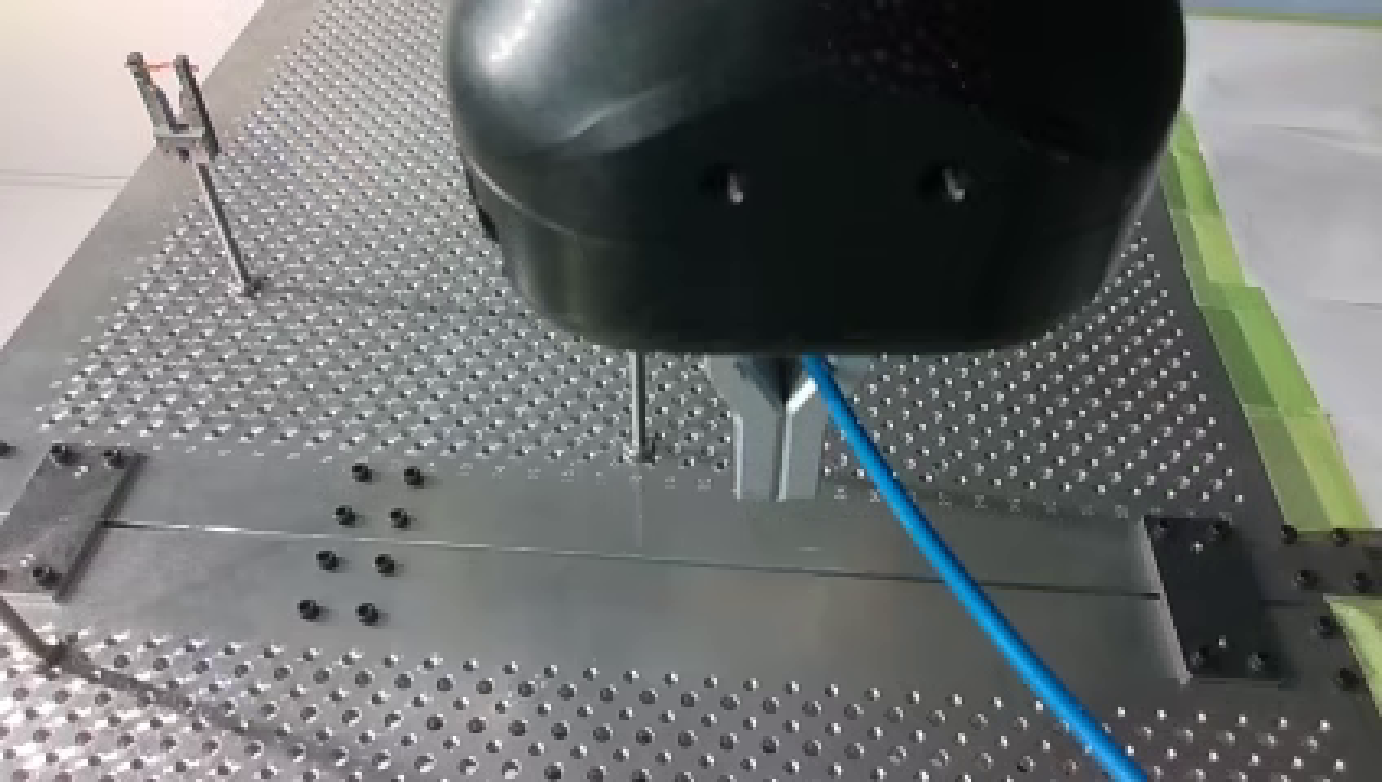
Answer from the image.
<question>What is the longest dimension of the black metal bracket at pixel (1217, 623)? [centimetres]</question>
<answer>Approx. 9.5 centimetres</answer>
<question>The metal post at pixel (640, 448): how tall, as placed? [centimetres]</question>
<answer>Approx. 7.0 centimetres</answer>
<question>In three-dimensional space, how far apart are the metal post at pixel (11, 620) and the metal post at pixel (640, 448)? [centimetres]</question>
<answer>Approx. 32.1 centimetres</answer>
